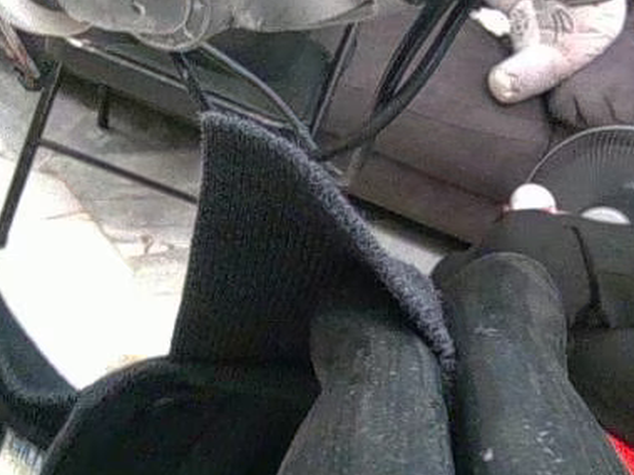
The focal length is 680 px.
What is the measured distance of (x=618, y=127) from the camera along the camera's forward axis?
973mm

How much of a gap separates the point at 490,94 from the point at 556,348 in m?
1.083

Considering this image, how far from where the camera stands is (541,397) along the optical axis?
6.2 centimetres

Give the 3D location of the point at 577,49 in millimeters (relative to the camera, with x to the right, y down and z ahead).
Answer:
(429, -310, 1101)

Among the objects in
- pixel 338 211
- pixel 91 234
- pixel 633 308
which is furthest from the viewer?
pixel 91 234

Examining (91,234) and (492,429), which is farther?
(91,234)

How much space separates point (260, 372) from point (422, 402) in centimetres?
5.1

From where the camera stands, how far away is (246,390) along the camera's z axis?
0.113m

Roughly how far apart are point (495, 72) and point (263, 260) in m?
1.055

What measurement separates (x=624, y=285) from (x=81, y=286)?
75.5cm

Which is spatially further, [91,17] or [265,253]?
[91,17]

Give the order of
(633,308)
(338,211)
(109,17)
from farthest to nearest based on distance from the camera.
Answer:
1. (633,308)
2. (109,17)
3. (338,211)

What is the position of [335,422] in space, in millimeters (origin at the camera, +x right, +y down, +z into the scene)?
(2, 17, 62)

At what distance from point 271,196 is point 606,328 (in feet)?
2.726

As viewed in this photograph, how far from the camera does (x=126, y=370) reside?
0.124 m

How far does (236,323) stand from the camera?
103 mm

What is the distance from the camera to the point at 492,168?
1.079 metres

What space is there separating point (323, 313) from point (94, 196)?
111.7 centimetres

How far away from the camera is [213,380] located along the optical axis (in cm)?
11.3

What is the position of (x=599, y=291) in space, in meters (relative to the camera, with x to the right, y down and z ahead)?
(0.350, 0.067, 0.815)

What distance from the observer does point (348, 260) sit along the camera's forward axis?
8.7 centimetres

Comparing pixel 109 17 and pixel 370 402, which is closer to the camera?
pixel 370 402

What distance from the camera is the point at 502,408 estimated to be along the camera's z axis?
0.061 metres
